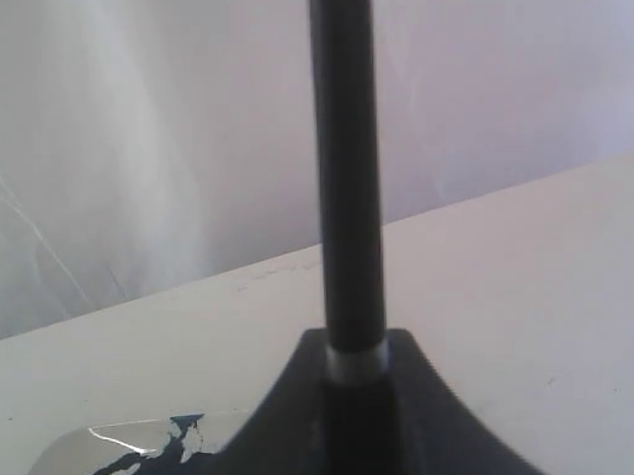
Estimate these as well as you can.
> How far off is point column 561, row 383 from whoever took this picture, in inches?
15.1 inches.
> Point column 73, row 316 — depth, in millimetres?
811 millimetres.
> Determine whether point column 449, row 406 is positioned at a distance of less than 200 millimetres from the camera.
Yes.
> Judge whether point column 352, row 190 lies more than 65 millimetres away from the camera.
Yes.
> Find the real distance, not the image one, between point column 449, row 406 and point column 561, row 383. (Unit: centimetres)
32.9 centimetres.
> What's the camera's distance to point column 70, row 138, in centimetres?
67.1 centimetres.
